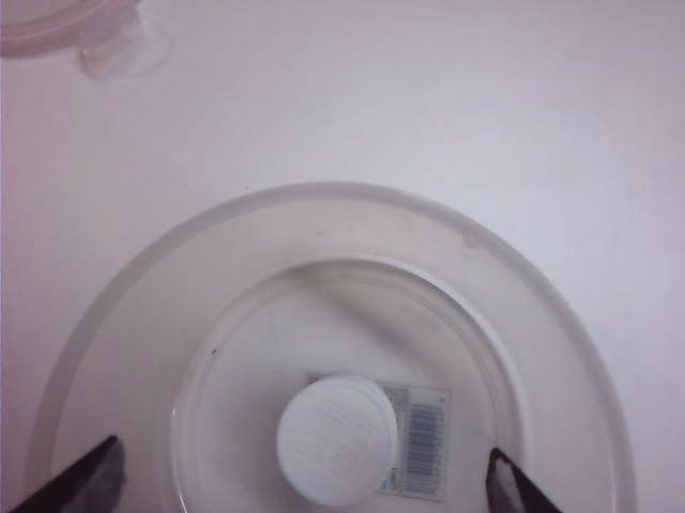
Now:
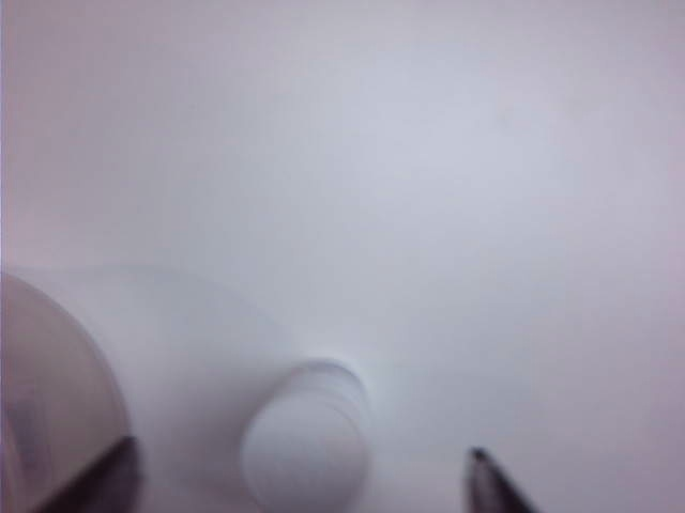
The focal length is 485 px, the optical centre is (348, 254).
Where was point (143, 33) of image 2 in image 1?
[622, 112]
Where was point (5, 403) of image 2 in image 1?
[414, 396]
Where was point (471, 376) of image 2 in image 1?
out of view
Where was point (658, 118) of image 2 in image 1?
out of view
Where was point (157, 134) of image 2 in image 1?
[615, 199]
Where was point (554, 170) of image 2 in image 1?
out of view
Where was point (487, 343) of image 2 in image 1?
out of view
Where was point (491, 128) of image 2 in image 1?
out of view
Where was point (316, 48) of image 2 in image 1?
out of view
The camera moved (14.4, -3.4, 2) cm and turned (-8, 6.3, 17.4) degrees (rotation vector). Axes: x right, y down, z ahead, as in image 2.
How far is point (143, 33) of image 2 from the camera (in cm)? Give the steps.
Match in image 1: (622, 112)
Lens distortion: small
Corrected for the turn = (622, 112) rotated by (8, -6.3, -17.4) degrees = (506, -25)
Disparity in x = 506 - 143 = 363 px
Pixels from centre = 506 - 348 = 158 px
Depth = (focal length · move right - pixels from centre · move ahead) / disparity = (485 · 14.4 - 158 · 2) / 363 = (6984 - 316) / 363 = 6668 / 363 = 18.4 cm
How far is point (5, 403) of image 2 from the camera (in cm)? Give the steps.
Match in image 1: (414, 396)
Lens distortion: small
Corrected for the turn = (414, 396) rotated by (8, -6.3, -17.4) degrees = (388, 308)
Disparity in x = 388 - 5 = 383 px
Pixels from centre = 388 - 348 = 40 px
Depth = (focal length · move right - pixels from centre · move ahead) / disparity = (485 · 14.4 - 40 · 2) / 383 = (6984 - 80) / 383 = 6904 / 383 = 18.0 cm
